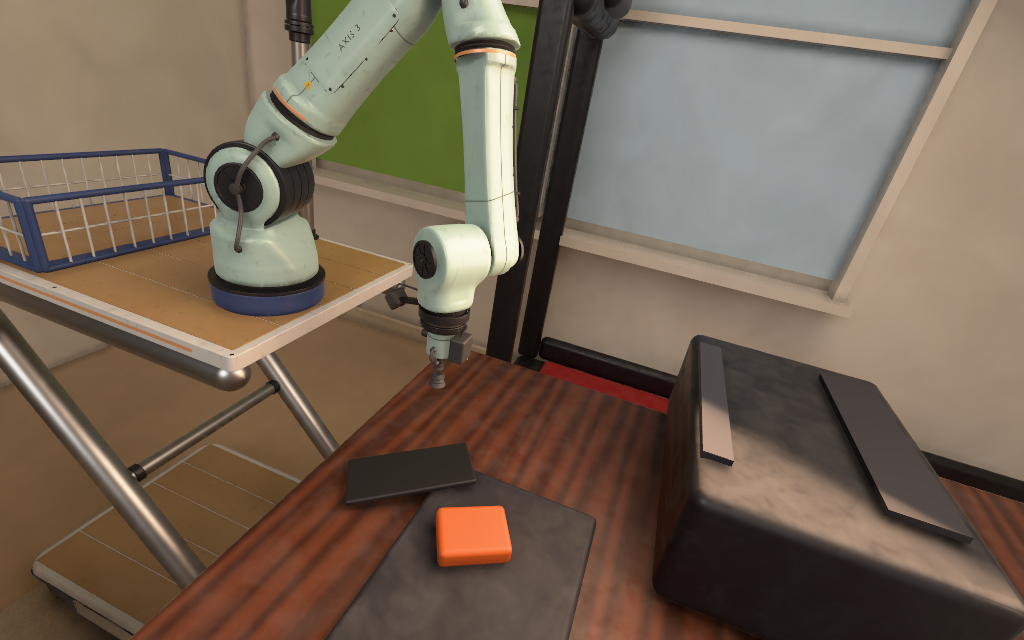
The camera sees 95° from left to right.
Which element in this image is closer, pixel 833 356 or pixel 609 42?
pixel 609 42

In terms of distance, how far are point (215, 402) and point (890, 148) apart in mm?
2731

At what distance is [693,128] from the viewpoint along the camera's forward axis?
1815mm

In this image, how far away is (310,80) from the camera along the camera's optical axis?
0.617m

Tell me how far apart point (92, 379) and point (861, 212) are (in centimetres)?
310.9

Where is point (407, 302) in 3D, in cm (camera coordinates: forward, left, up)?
(66.9, 14.8, 2.5)

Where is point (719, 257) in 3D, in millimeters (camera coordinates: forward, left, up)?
(2002, -882, 266)

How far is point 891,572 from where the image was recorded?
20.61 inches

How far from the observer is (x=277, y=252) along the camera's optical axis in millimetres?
702

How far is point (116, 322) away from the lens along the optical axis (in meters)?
0.677

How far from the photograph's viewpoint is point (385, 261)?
101.1 centimetres

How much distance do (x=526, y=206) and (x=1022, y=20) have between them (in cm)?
163.0

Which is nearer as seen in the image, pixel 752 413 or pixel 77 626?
pixel 752 413

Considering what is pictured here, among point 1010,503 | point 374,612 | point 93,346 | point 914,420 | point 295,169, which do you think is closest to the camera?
point 374,612

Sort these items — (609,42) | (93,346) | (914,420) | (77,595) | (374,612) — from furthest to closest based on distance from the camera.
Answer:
1. (93,346)
2. (914,420)
3. (609,42)
4. (77,595)
5. (374,612)

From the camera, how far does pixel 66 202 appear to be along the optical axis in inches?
73.56

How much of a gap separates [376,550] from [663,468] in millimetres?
508

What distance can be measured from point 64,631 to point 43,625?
0.186 feet

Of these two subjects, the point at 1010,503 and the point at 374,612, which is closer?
the point at 374,612

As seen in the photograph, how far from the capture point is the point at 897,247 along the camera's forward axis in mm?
1776

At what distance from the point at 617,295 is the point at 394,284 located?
1449mm

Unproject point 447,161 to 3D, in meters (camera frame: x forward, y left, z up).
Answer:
(2.202, 0.302, 0.741)

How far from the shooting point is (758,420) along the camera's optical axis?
738 mm
